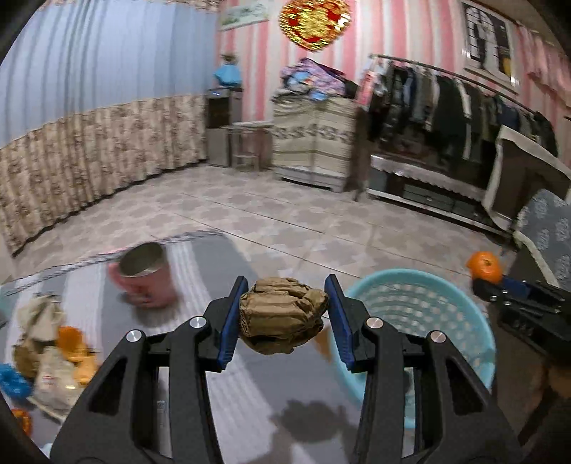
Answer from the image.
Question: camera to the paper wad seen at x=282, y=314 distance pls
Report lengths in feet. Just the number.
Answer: 0.3

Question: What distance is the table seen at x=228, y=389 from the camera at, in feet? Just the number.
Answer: 0.6

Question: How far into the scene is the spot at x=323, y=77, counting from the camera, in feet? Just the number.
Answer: 5.4

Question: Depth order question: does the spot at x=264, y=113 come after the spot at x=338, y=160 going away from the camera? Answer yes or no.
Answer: Yes

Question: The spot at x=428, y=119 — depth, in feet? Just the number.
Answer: 4.2

